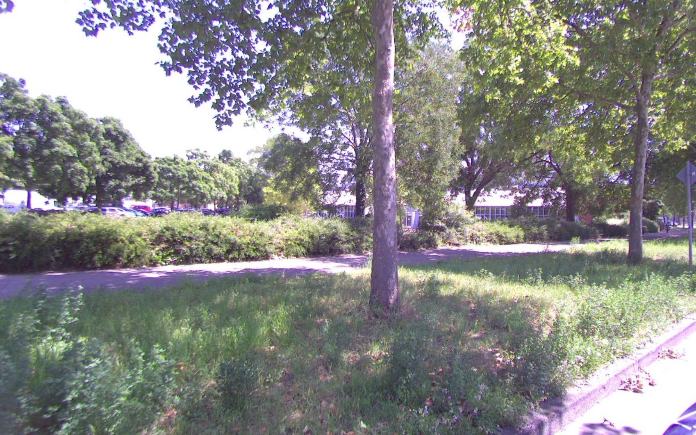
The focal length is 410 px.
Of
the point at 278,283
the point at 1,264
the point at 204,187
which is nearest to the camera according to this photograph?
the point at 278,283

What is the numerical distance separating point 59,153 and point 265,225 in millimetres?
21770

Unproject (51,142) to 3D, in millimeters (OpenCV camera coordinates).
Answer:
(-19787, -4795, 27849)

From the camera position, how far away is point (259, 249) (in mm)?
12403

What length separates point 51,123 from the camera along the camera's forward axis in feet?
96.3

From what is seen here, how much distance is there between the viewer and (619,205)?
42.1m

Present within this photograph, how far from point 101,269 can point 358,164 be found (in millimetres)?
12965

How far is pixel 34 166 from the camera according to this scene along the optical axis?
2848cm

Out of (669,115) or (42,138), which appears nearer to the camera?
(669,115)

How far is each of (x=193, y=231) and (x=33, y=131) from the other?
29200 mm

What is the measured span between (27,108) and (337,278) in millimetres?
29258

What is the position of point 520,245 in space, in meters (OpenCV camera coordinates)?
(8.73, 1.38, 20.31)

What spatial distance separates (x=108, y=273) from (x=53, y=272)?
122cm

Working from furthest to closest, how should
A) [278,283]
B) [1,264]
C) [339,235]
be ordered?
[339,235]
[1,264]
[278,283]

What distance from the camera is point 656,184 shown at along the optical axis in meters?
39.6

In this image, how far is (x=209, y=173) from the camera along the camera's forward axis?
6474cm

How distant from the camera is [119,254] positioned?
10223 mm

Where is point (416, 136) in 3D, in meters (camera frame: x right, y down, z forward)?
(2.71, -3.06, 15.94)

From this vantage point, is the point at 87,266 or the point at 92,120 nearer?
the point at 87,266

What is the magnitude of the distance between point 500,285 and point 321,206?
56.8 ft

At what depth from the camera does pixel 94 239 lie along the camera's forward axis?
984 cm

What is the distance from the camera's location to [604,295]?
644 centimetres

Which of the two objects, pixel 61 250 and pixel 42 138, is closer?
pixel 61 250
